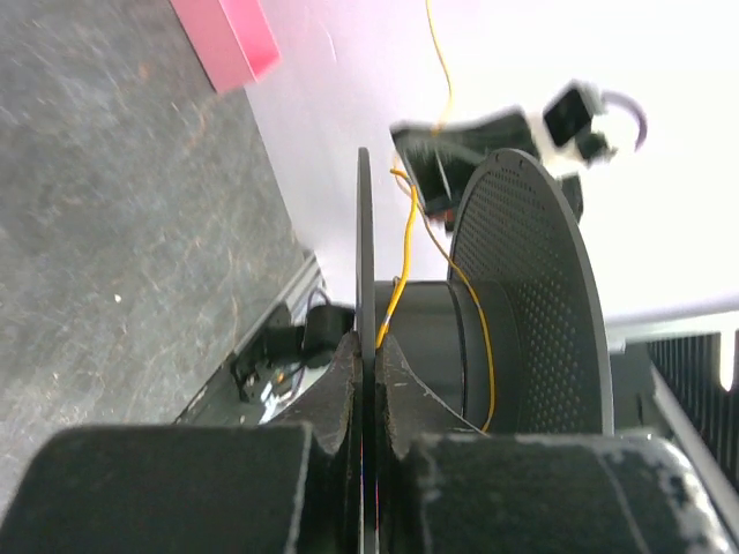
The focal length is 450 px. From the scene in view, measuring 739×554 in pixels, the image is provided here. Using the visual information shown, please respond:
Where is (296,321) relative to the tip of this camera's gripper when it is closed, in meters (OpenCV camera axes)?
(-0.146, 0.061, 0.688)

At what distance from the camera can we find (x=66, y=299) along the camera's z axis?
0.401 metres

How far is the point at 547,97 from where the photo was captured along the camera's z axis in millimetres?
784

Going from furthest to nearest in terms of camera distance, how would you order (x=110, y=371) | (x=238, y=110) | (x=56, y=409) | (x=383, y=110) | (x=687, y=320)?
1. (x=687, y=320)
2. (x=383, y=110)
3. (x=238, y=110)
4. (x=110, y=371)
5. (x=56, y=409)

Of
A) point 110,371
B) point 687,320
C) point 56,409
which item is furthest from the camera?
point 687,320

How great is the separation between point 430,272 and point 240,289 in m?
0.426

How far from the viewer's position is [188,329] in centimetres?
55.2

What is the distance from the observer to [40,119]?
0.407 m

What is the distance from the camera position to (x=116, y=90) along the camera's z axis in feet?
1.646

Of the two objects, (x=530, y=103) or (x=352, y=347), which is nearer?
(x=352, y=347)

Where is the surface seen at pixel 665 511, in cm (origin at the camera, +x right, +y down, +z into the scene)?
(1.9, 1.5, 3.0)

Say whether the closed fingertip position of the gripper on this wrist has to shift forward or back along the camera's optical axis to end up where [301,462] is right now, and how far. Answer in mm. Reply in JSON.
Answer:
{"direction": "back", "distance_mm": 117}

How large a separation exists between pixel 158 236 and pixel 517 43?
643 millimetres

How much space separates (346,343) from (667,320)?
0.980m

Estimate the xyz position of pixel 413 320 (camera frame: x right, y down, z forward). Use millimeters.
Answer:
(15, 17, 186)

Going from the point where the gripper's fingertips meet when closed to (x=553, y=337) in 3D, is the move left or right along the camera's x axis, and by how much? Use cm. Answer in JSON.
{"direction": "right", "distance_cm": 6.0}

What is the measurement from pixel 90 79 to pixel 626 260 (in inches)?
35.88

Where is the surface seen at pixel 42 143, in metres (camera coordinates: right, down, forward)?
(-0.302, -0.121, 0.404)

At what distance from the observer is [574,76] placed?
2.506 feet

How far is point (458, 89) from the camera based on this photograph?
798 mm

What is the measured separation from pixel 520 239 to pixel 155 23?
630mm

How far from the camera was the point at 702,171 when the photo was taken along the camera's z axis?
79.6 cm

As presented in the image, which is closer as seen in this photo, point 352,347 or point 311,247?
point 352,347

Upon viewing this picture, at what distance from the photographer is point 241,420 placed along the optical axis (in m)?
0.621

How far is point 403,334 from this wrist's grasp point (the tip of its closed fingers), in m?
0.036

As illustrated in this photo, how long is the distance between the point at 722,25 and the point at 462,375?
2.789 feet
